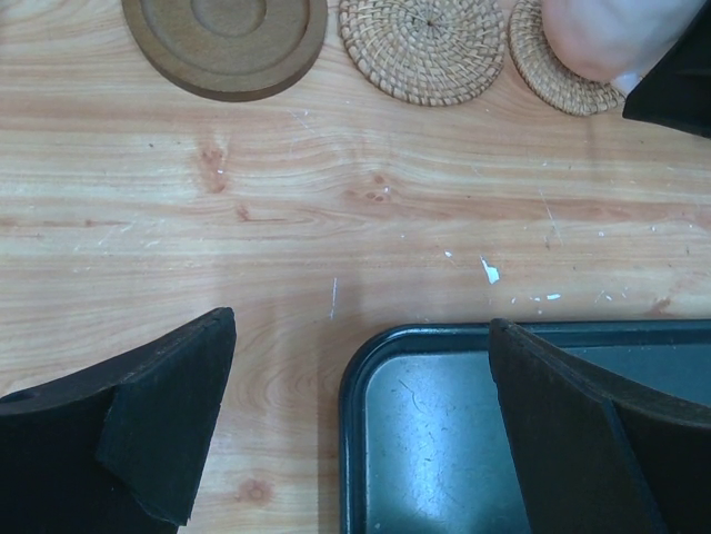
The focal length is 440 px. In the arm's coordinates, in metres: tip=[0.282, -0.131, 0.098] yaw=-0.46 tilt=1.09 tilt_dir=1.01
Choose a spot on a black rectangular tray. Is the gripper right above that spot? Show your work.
Black rectangular tray: at (428, 464)
Spot straight below the gripper: (332, 338)
Gap right in the image ~ 0.053 m
Gap up in the image ~ -0.065 m
Image right, in the arm's axes = (cos(yaw), sin(yaw)) = (cos(-0.46), sin(-0.46)) = (0.896, -0.444)
Image up, in the arm's axes = (-sin(yaw), cos(yaw)) = (0.444, 0.896)
Move = gap right * image right + gap up * image up = 0.053 * (0.896, -0.444) + (-0.065) * (0.444, 0.896) = (0.019, -0.082) m
Goal = tip + move = (0.282, -0.131) + (0.019, -0.082) = (0.301, -0.213) m
Distance to move = sqrt(0.019**2 + (-0.082)**2) = 0.084 m
Lined up (within 0.02 m)? 0.084 >= 0.02, so no
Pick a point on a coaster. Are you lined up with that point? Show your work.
Coaster: at (430, 52)
Spot straight below the gripper: (332, 338)
Gap right in the image ~ 0.053 m
Gap up in the image ~ 0.171 m
Image right, in the arm's axes = (cos(yaw), sin(yaw)) = (cos(-0.46), sin(-0.46)) = (0.896, -0.444)
Image up, in the arm's axes = (-sin(yaw), cos(yaw)) = (0.444, 0.896)
Move = gap right * image right + gap up * image up = 0.053 * (0.896, -0.444) + 0.171 * (0.444, 0.896) = (0.123, 0.130) m
Goal = tip + move = (0.282, -0.131) + (0.123, 0.130) = (0.405, -0.001) m
Distance to move = sqrt(0.123**2 + 0.130**2) = 0.179 m
Lined up (within 0.02 m)? 0.179 >= 0.02, so no
